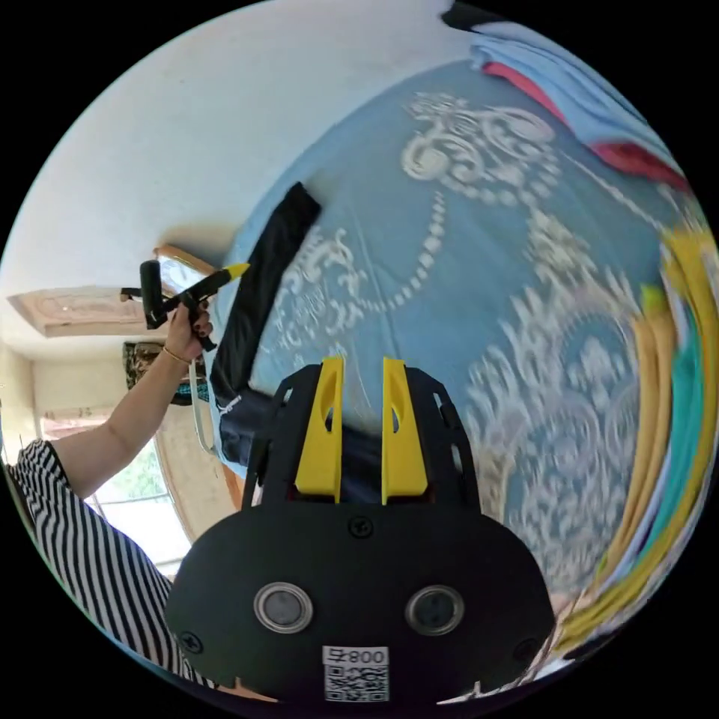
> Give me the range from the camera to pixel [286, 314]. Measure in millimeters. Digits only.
371
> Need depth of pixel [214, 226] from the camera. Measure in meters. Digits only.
0.571
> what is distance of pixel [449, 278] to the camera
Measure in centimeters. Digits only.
18.2
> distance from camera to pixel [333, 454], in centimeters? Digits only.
6.9
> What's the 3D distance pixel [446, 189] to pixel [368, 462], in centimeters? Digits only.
32.8
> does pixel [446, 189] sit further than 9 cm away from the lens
Yes
